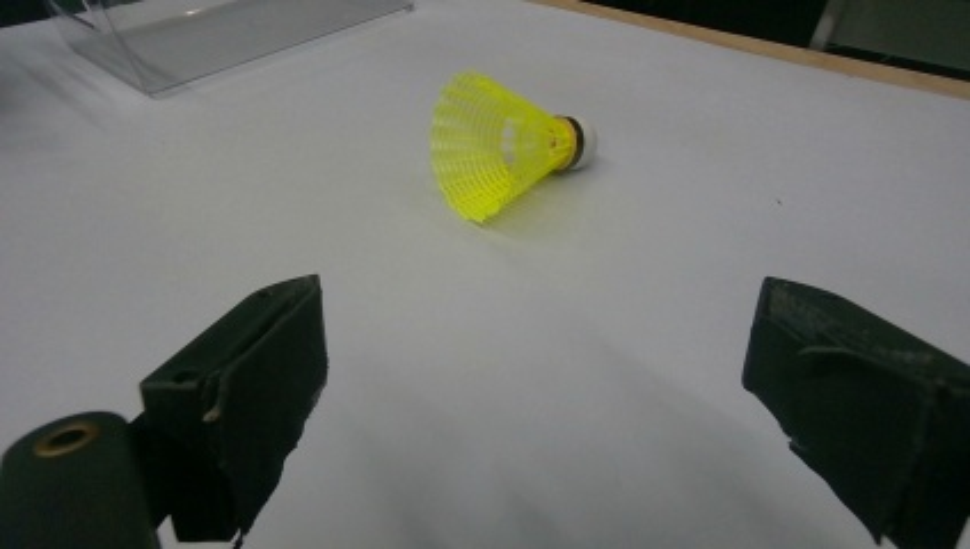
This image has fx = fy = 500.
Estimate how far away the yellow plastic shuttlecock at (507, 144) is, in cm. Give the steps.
True size ≈ 6.0 cm
Edge pixels: (474, 219), (527, 100)
Size in the image = √((527 − 474)² + (219 − 100)²) = 130 px
Depth = focal length × true size / size in the image = 500 × 6.0 / 130 = 23.1 cm
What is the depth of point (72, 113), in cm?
32.4
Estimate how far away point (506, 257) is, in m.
0.215
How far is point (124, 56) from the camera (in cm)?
32.7
